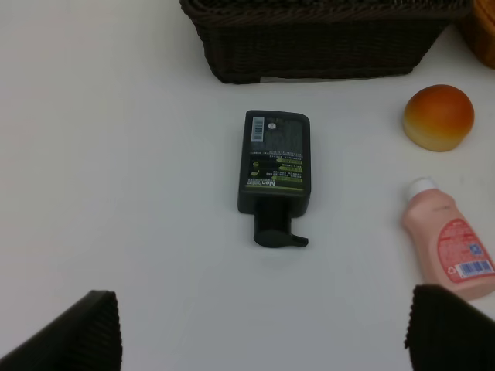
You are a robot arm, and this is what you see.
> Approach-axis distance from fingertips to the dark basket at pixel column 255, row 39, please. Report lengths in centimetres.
Roughly 38.8 centimetres
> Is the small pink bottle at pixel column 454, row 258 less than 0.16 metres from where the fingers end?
No
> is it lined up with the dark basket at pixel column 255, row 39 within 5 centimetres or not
Yes
